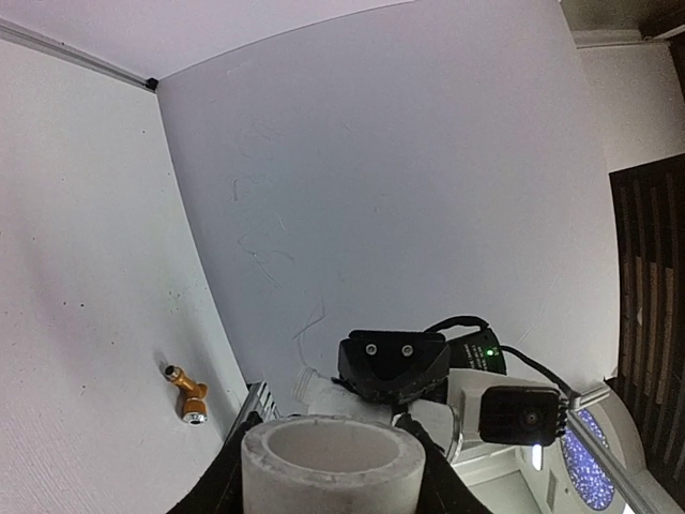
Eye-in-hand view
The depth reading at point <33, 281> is 30.2 cm.
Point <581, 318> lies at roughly 75.6 cm from the camera.
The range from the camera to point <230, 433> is 64.2 cm.
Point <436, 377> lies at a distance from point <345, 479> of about 15.3 cm.
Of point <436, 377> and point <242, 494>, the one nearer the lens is point <242, 494>.
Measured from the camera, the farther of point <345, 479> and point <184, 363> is point <184, 363>.
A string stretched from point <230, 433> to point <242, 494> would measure 67.9 cm.
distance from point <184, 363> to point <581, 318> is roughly 89.6 cm
